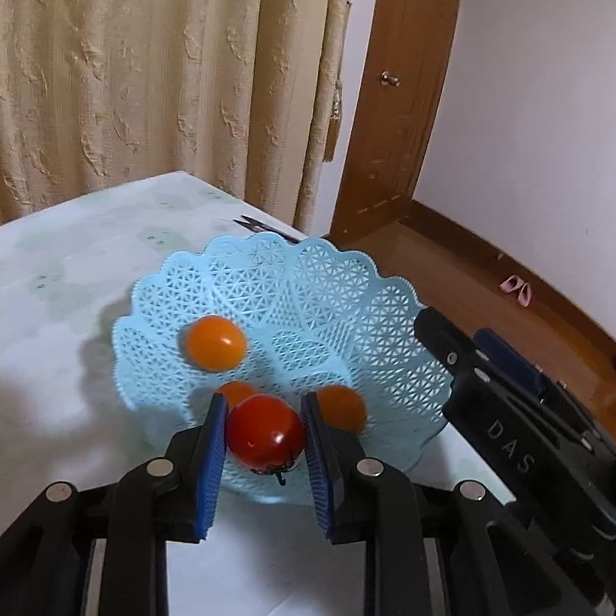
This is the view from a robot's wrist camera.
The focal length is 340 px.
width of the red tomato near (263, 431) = 0.027m.
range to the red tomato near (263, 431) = 0.104m.
